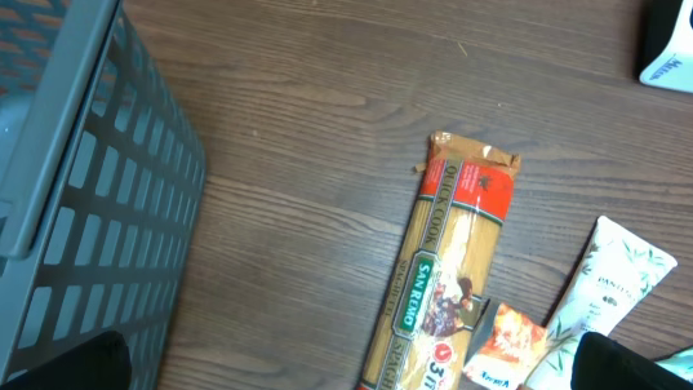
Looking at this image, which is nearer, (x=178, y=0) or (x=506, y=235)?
(x=506, y=235)

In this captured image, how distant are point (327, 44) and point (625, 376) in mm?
437

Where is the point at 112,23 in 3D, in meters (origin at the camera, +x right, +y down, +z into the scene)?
(-0.097, -0.071, 0.174)

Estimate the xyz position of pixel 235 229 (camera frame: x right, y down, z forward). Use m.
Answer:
(-0.111, 0.034, 0.418)

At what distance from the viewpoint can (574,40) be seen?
1.522 feet

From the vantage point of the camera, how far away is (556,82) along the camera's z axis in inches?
17.85

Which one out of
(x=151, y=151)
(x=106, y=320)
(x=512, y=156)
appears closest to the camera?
(x=106, y=320)

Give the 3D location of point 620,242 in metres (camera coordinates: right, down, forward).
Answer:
(0.265, 0.046, 0.402)

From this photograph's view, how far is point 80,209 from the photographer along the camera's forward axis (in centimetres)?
20.3

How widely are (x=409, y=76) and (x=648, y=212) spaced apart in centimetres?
28.3

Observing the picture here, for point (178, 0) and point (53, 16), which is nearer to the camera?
point (53, 16)

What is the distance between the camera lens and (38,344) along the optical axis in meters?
0.184

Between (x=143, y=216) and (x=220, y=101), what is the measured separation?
199mm

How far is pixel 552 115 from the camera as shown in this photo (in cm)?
44.6

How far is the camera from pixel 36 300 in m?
0.184

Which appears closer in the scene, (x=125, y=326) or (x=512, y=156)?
(x=125, y=326)

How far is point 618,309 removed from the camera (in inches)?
14.78

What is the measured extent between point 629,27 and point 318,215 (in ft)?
1.321

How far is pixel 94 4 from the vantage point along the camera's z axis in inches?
6.60

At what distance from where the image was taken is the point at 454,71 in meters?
0.454

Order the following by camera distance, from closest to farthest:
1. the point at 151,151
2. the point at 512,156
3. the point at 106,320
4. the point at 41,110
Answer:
1. the point at 41,110
2. the point at 106,320
3. the point at 151,151
4. the point at 512,156

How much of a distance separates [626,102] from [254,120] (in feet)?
1.303
